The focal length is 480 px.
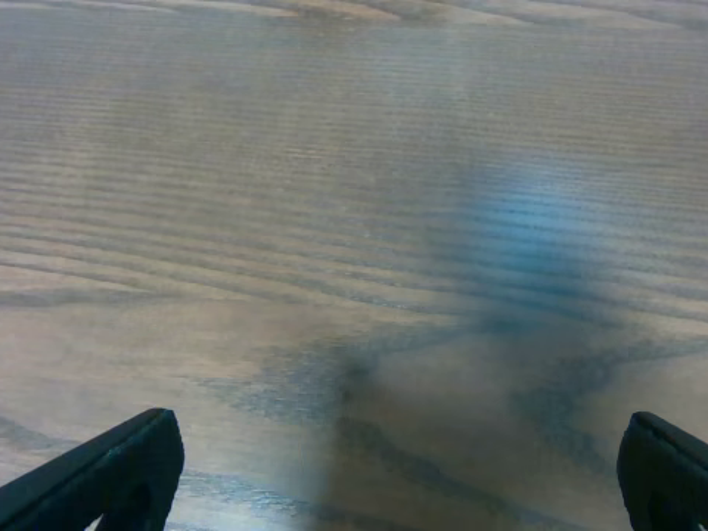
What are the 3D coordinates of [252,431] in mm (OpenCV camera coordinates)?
(-38, 63, 186)

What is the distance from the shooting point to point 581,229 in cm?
20.6

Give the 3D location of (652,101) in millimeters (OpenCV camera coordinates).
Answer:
(153, -85, 232)

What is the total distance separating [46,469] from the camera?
71mm

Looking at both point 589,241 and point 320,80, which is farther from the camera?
point 320,80

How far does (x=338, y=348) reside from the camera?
0.642 ft

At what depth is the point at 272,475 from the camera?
0.583ft

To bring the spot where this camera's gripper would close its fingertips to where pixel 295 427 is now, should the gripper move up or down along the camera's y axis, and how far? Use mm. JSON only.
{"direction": "down", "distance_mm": 28}

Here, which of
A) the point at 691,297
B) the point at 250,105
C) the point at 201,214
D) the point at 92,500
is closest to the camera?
the point at 92,500

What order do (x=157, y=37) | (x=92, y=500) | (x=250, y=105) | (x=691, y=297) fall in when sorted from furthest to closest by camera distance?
(x=157, y=37), (x=250, y=105), (x=691, y=297), (x=92, y=500)

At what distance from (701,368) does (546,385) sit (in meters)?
0.062

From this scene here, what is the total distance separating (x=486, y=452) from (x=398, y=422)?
1.33 inches

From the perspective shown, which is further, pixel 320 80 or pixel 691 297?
pixel 320 80

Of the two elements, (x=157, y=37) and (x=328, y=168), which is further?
(x=157, y=37)

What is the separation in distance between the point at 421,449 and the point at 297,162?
0.471 feet

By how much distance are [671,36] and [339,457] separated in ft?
0.913

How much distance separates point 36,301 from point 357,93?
180 mm

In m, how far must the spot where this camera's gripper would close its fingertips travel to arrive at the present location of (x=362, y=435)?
0.090

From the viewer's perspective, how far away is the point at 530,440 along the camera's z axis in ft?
0.564

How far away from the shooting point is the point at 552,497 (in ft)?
0.535

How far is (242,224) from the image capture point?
226 mm

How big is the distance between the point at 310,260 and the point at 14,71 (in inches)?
8.53

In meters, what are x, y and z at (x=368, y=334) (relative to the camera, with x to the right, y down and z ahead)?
(0.006, 0.028, 0.197)

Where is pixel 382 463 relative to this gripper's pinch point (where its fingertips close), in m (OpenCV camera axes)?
(0.003, 0.039, 0.080)

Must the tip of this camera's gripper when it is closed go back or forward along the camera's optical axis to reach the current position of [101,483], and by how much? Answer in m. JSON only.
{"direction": "back", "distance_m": 0.020}

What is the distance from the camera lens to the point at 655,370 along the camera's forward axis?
0.579ft

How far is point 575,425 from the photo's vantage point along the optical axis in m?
0.172
